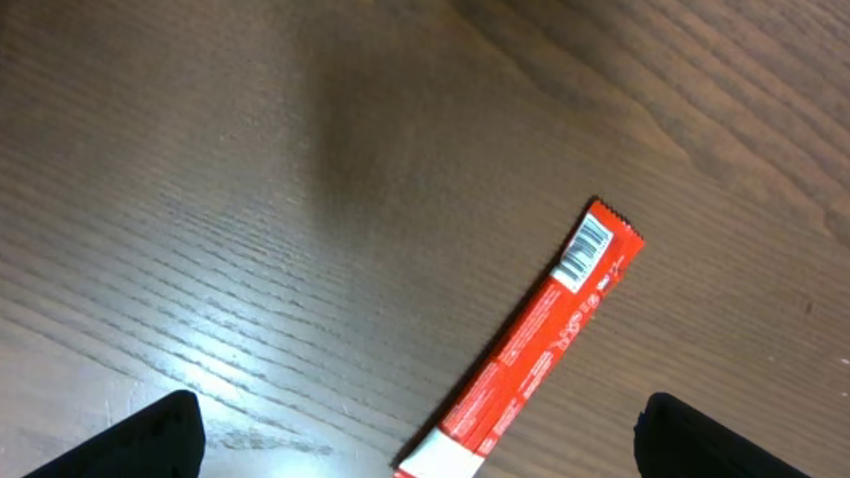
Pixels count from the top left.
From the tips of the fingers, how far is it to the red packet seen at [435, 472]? It measures 15.3 cm.
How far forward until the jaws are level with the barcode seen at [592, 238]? Roughly 13.7 cm.
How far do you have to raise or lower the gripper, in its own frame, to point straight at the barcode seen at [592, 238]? The gripper should go 2.9 cm down.
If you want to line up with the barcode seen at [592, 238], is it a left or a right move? Right, I think.
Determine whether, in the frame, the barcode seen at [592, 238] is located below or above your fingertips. In the frame, the barcode seen at [592, 238] is above the fingertips.
